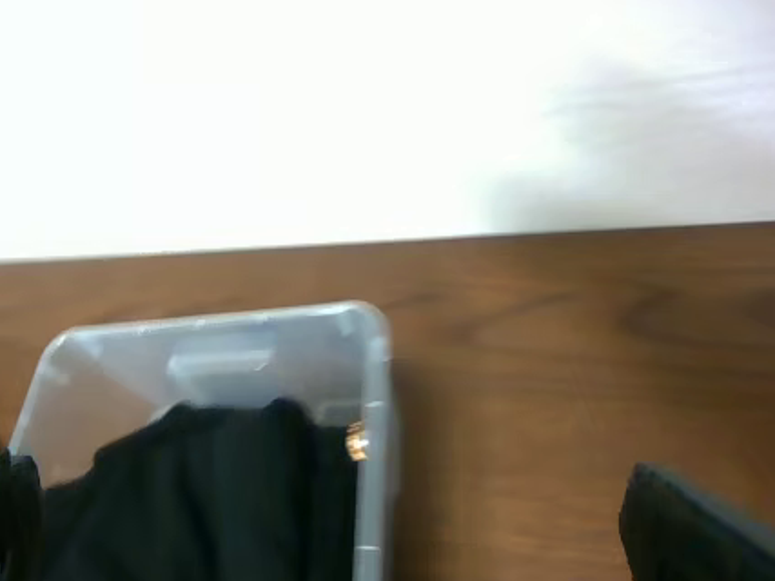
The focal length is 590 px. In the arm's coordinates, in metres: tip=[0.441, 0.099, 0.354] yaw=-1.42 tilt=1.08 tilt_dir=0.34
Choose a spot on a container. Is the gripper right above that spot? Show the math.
Container: pixel (120, 369)
Where the gripper would land: below the picture
Gap right in the picture: about -0.279 m
Gap up in the picture: about 0.202 m
Picture right, in the arm's axes = (cos(yaw), sin(yaw)) = (cos(-1.42), sin(-1.42)) = (0.150, -0.989)
Picture up, in the arm's axes = (-sin(yaw), cos(yaw)) = (0.989, 0.150)
Move = gap right * picture right + gap up * picture up = -0.279 * (0.150, -0.989) + 0.202 * (0.989, 0.150) = (0.158, 0.306) m
New position = tip + move = (0.441, 0.099) + (0.158, 0.306) = (0.599, 0.405) m
Length of the move = sqrt(0.158^2 + 0.306^2) = 0.344 m
Lined up (within 0.02 m)? 0.344 >= 0.02, so no
